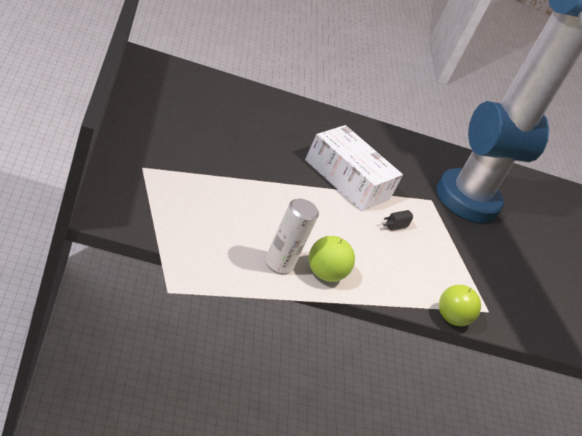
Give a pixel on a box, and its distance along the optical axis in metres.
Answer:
(353, 167), 1.854 metres

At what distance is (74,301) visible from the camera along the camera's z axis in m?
2.387

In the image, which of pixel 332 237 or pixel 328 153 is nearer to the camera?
pixel 332 237

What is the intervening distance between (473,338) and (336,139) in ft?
1.593

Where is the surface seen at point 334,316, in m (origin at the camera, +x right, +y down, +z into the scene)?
(0.121, 0.275, 2.672)

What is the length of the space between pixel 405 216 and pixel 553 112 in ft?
8.188

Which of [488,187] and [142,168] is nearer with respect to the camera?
[142,168]

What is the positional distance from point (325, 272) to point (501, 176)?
1.681ft

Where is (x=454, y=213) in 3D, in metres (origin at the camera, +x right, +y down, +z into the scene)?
(0.338, -0.010, 1.978)

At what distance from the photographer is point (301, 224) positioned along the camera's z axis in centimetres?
157.6

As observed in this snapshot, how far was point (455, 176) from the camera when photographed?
6.633 ft

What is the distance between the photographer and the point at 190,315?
248.6cm

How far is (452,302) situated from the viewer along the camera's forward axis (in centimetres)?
166.7

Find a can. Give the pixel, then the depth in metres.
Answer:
(292, 235), 1.593 metres

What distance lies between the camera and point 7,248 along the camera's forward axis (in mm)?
2442

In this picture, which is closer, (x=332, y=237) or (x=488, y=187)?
(x=332, y=237)

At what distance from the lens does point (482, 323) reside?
173.9 centimetres

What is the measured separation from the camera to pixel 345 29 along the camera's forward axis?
404.7 centimetres

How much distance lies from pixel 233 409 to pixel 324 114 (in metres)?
0.748
